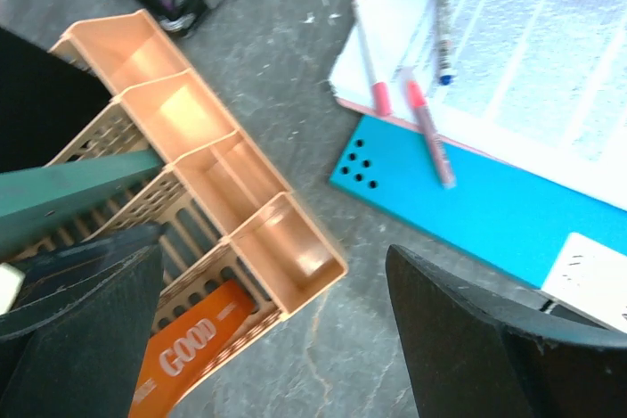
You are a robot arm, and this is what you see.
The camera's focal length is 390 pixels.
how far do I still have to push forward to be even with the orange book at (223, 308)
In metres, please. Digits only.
0.066
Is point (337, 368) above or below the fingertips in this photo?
below
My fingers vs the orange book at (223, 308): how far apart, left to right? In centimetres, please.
4.6 left
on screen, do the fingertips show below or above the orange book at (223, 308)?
above
